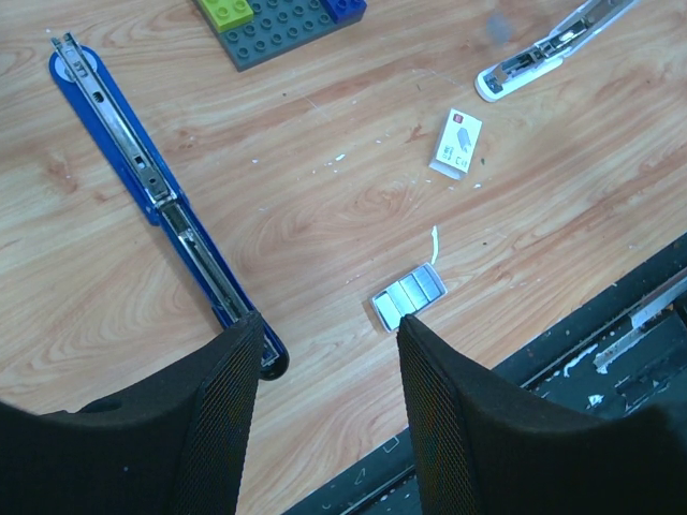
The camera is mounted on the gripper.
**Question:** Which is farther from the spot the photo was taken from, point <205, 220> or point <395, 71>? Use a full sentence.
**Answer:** Comparing point <395, 71> and point <205, 220>, the more distant object is point <395, 71>.

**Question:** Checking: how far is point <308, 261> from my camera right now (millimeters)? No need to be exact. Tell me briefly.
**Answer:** In camera coordinates, point <308, 261> has a depth of 358 mm.

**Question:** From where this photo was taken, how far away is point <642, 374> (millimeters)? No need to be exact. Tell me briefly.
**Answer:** Along the camera's viewing axis, point <642, 374> is 413 mm out.

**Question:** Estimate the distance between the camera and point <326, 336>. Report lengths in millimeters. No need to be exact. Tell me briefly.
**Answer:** The scene depth at point <326, 336> is 349 mm.

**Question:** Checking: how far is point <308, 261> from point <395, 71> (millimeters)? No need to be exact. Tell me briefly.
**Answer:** Straight-line distance, point <308, 261> to point <395, 71>: 195 mm.

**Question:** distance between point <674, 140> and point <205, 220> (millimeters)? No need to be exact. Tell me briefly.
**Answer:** Straight-line distance, point <674, 140> to point <205, 220>: 480 mm.

